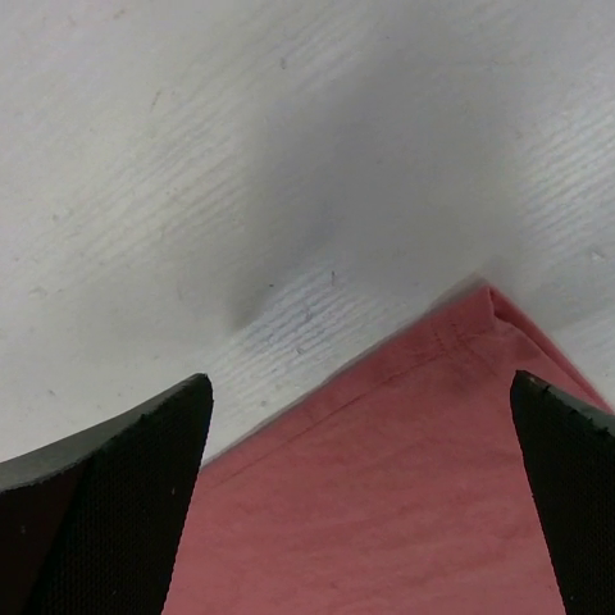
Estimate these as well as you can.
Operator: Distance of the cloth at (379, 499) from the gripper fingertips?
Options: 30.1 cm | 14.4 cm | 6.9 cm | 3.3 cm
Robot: 6.9 cm
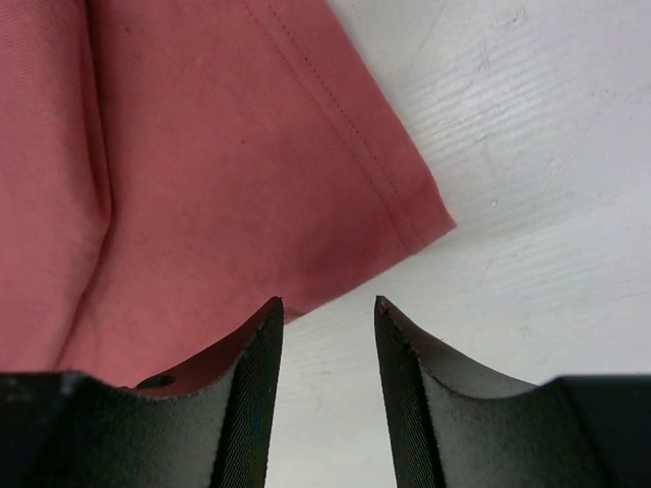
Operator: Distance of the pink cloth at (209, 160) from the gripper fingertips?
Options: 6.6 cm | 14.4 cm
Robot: 6.6 cm
